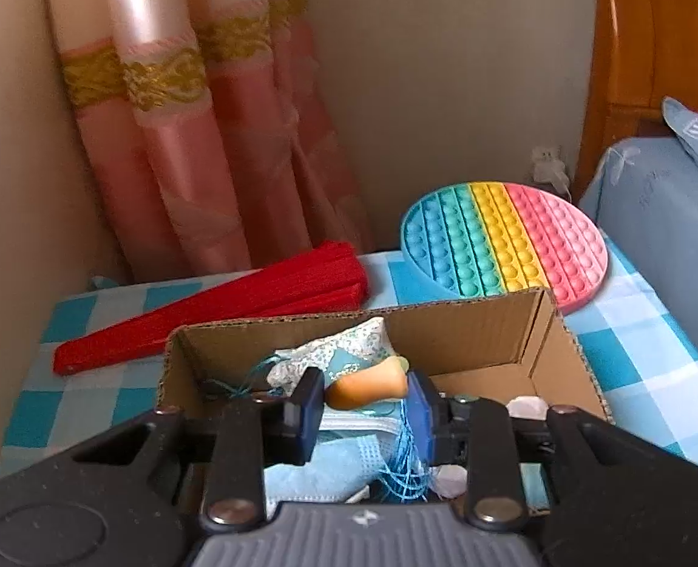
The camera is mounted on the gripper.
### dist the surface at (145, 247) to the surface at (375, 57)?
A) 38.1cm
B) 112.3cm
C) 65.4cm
C) 65.4cm

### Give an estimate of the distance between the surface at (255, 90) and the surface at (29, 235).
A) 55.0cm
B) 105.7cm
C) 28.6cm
C) 28.6cm

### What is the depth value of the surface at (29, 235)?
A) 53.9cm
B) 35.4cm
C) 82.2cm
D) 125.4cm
B) 35.4cm

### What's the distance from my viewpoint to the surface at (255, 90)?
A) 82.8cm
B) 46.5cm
B) 46.5cm

